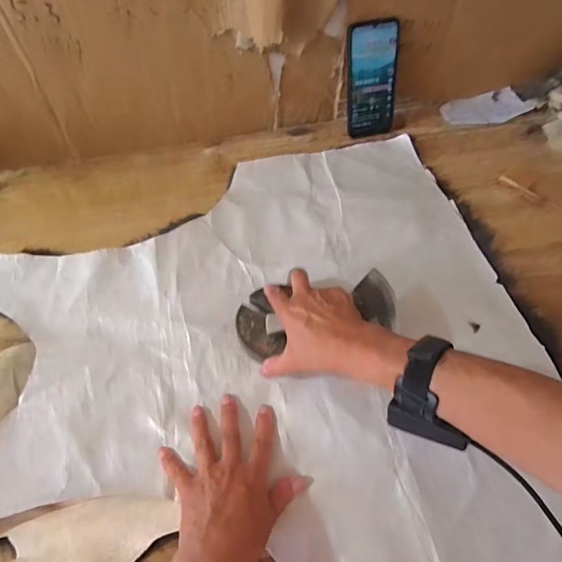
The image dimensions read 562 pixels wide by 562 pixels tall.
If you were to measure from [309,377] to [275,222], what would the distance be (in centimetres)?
22.4

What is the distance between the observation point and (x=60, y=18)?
1.716 feet

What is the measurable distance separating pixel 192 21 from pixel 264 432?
20.88 inches

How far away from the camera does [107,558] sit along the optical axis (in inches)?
13.90

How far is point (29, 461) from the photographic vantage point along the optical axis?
1.301 feet

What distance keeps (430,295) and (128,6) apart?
524mm

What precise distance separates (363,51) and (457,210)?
273 mm

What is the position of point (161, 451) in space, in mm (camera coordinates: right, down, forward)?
(-116, 166, 401)

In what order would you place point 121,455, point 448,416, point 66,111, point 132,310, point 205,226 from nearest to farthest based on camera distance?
point 448,416, point 121,455, point 132,310, point 205,226, point 66,111

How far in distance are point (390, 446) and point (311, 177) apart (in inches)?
15.30

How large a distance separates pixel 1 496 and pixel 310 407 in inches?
11.69

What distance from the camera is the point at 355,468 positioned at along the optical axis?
0.39m

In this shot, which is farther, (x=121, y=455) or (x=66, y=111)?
(x=66, y=111)

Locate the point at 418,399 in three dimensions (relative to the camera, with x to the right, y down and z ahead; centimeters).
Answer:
(10.7, 9.2, 32.0)

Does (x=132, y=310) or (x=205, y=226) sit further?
(x=205, y=226)

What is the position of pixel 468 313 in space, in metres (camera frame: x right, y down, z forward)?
(0.214, 0.037, 0.471)

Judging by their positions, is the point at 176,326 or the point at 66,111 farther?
the point at 66,111

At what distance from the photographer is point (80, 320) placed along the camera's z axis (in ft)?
1.58

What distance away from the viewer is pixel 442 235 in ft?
1.74

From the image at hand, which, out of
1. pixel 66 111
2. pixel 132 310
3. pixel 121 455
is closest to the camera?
pixel 121 455

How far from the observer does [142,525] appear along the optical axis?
0.37 m

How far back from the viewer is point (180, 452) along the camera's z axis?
1.322 feet

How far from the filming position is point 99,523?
1.205 ft
